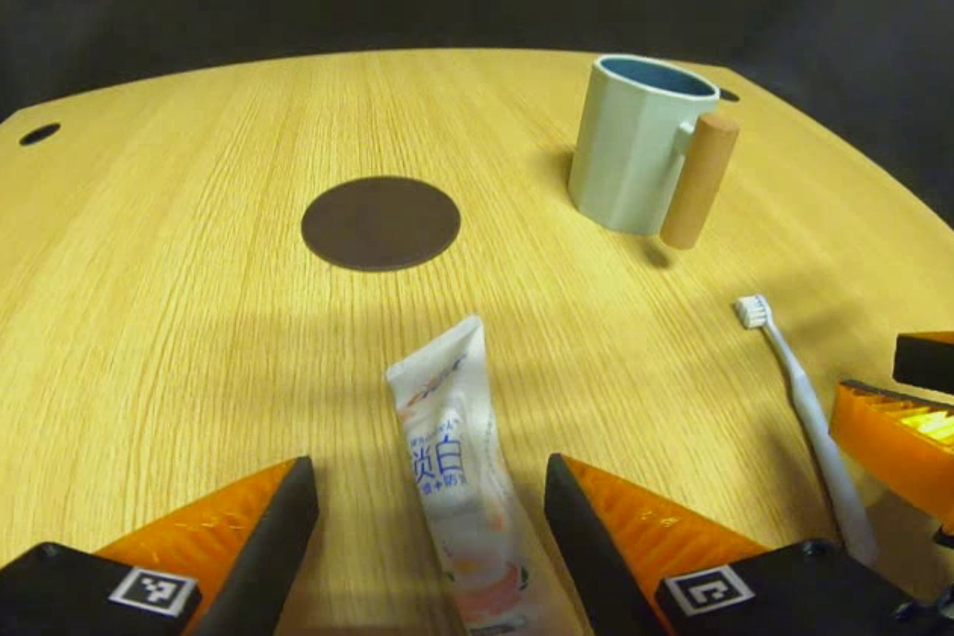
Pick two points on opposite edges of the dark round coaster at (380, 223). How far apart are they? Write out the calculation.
Physical size ≈ 9.3 cm
Edge pixels: (300, 224), (461, 224)
Size in the image = 461 − 300 = 161 px
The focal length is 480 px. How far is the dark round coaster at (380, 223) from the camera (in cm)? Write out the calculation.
Depth = focal length × physical size ÷ size in the image = 480 × 9.3 ÷ 161 = 27.7 cm
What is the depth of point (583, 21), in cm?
51.8
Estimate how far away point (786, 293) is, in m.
0.237
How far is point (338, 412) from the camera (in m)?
0.183
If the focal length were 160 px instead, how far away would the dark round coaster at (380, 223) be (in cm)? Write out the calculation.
Depth = focal length × physical size ÷ size in the image = 160 × 9.3 ÷ 161 = 9.2 cm
